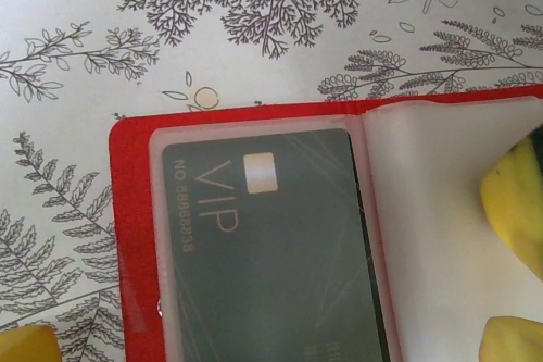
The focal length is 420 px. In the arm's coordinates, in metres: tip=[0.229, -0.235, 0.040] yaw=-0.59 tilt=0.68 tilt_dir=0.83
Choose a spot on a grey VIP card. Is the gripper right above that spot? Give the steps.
Grey VIP card: pixel (287, 361)
Spot straight below the gripper: (260, 333)
Offset right in the image ~ 0.007 m
Offset up in the image ~ -0.007 m
Image right, in the arm's axes = (cos(yaw), sin(yaw)) = (cos(-0.59), sin(-0.59)) = (0.831, -0.556)
Image up, in the arm's axes = (-sin(yaw), cos(yaw)) = (0.556, 0.831)
Move = offset right * image right + offset up * image up = 0.007 * (0.831, -0.556) + (-0.007) * (0.556, 0.831) = (0.002, -0.010) m
Goal = tip + move = (0.229, -0.235) + (0.002, -0.010) = (0.231, -0.245) m
Length of the move = sqrt(0.002**2 + (-0.010)**2) = 0.010 m
Lined up (within 0.02 m)? 0.010 < 0.02, so yes
